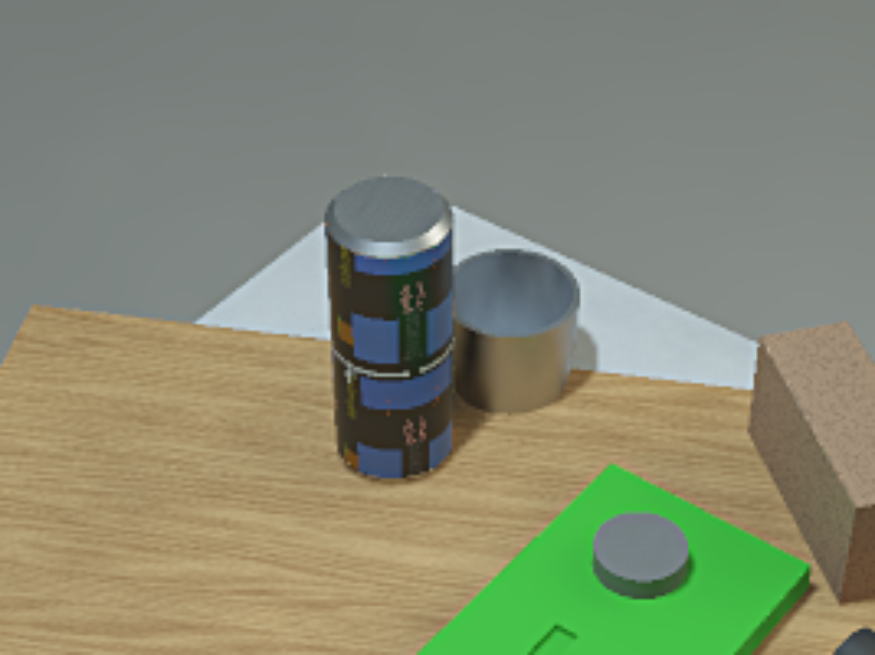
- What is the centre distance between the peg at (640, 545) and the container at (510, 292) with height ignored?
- 144 millimetres
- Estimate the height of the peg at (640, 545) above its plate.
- 11 millimetres
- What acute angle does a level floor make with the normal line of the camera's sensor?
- 41°
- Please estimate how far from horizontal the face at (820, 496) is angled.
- 90°
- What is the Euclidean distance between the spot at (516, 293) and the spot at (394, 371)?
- 122 millimetres
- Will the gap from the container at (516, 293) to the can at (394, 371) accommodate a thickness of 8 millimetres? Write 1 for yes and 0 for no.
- 1
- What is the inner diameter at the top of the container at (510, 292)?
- 57 millimetres
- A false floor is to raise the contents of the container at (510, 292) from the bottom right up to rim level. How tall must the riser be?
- 46 millimetres
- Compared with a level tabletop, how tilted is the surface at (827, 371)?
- 0°
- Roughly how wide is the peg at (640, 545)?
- 39 millimetres
